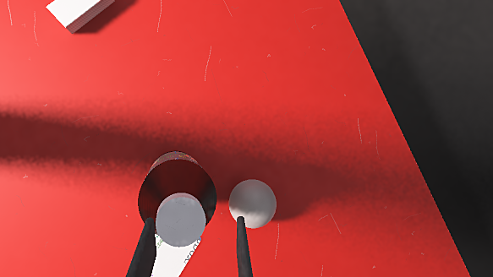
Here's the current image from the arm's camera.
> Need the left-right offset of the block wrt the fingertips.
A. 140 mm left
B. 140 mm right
A
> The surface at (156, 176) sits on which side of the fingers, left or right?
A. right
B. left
B
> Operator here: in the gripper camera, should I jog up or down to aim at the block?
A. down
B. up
B
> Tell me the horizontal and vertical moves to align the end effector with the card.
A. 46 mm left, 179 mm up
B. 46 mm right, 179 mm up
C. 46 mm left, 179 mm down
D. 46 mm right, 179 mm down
C
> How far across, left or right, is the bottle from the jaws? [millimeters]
13 mm left
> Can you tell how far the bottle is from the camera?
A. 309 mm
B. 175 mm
B
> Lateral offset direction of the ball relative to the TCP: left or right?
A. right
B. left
A
